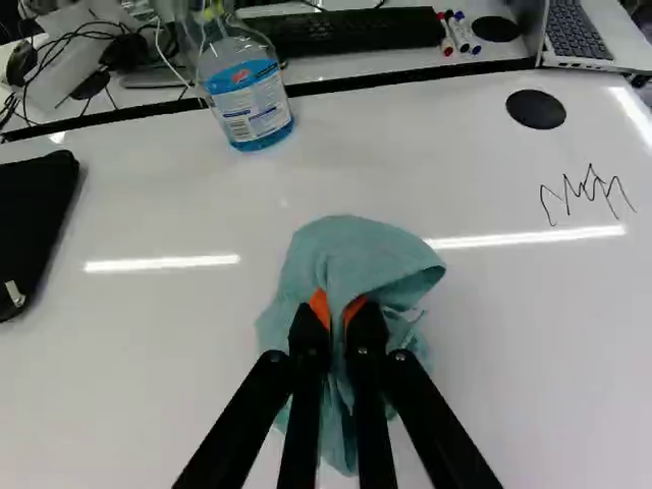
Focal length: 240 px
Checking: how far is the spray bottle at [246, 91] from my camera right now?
31.1 centimeters

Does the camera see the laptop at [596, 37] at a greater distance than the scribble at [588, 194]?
Yep

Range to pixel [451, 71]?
42.8 centimeters

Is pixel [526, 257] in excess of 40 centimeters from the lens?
Nope

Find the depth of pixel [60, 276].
33.2 centimeters

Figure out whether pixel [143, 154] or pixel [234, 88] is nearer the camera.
Pixel [234, 88]

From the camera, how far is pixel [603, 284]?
27.4 centimeters

